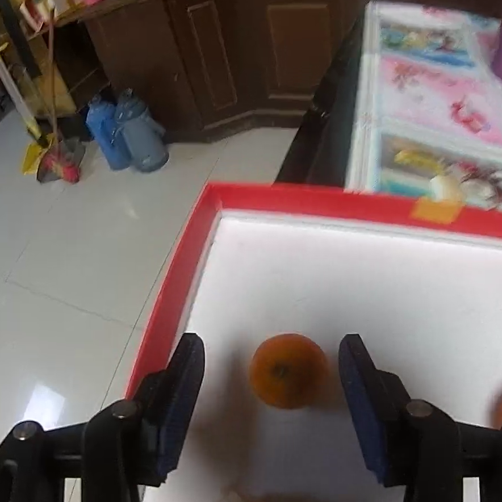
Prompt: i need the depth for the red-rimmed tray
(in inches)
Response: 7.1

Prompt: How far is the tangerine from where the picture was taken? (in inches)
Response: 5.2

Prompt: Ignore everything else; how wide is the tangerine? (in inches)
Response: 1.3

